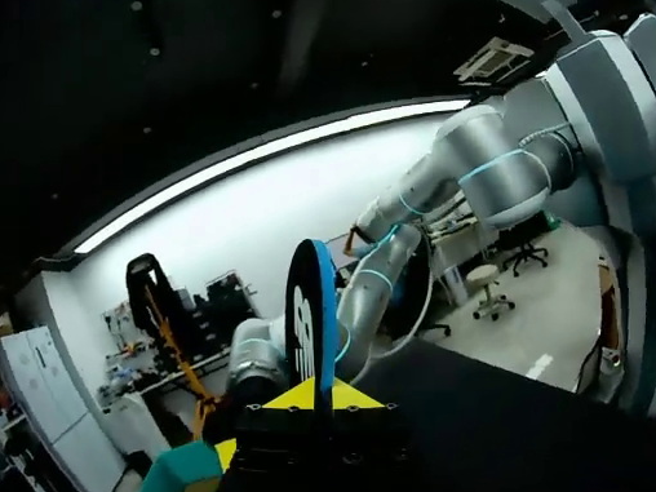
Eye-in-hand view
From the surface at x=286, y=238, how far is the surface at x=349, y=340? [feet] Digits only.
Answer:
9.1
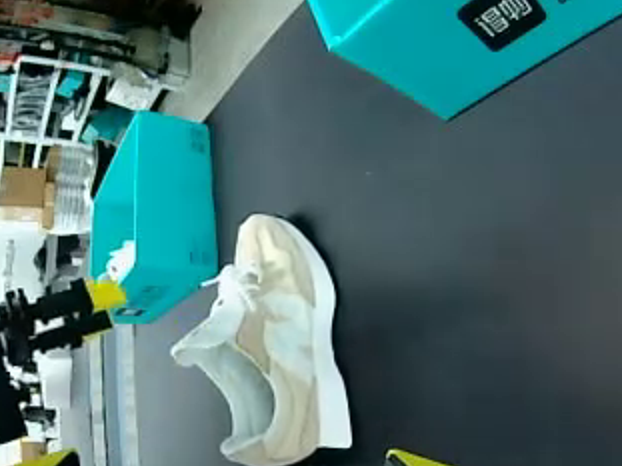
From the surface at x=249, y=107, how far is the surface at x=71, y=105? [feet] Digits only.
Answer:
11.9
